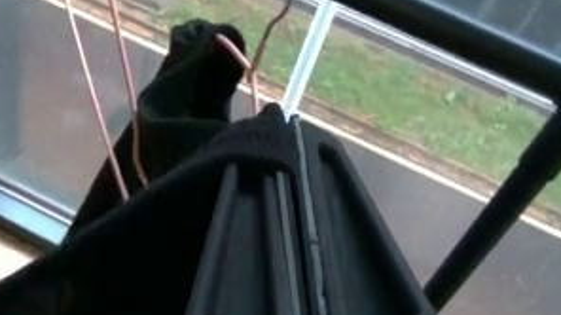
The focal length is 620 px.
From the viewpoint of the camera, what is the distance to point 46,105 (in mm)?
1262

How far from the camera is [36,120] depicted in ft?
4.255

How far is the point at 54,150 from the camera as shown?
1.337 meters

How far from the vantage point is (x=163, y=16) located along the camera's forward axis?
107.3cm

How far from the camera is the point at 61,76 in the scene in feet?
3.942

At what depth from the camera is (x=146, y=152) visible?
450mm

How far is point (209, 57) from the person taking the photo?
19.15 inches
